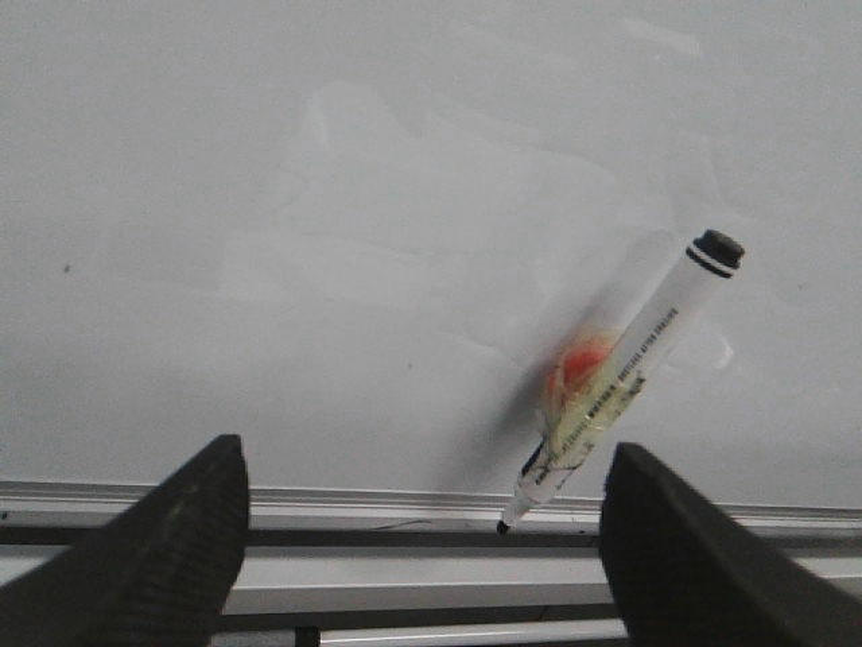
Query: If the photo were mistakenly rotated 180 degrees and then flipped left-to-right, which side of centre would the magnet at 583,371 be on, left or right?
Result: right
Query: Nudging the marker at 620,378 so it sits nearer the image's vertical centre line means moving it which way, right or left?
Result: left
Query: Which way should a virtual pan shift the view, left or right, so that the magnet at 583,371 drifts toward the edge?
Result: left
